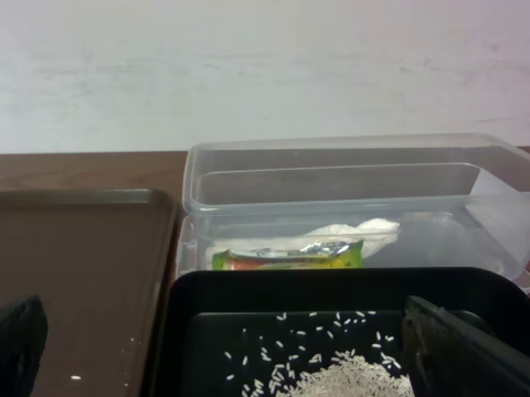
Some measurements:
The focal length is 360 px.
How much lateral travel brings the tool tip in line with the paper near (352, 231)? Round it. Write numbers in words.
Right: eleven centimetres
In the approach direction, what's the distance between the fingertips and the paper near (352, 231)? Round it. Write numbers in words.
Nineteen centimetres
